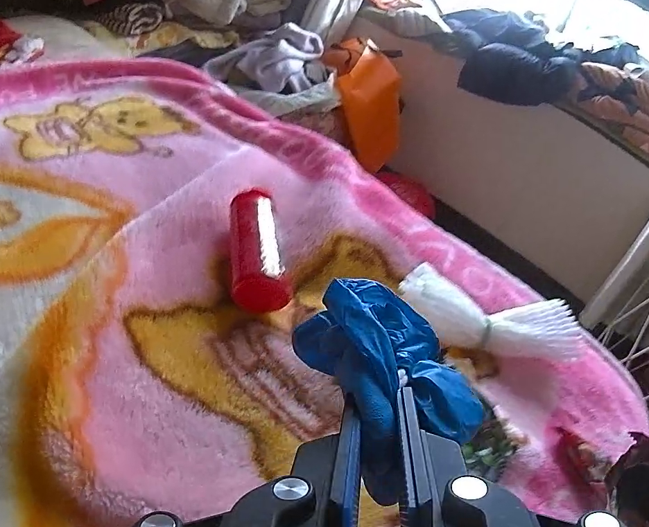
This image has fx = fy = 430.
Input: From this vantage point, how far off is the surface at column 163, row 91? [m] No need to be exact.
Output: 0.52m
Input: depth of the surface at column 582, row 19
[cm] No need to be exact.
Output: 160cm
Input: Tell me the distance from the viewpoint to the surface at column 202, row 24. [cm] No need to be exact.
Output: 139cm
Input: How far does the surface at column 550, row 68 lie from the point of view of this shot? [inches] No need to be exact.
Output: 46in
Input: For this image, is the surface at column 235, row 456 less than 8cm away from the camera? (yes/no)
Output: no
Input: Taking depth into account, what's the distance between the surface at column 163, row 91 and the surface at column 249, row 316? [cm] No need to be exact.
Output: 43cm
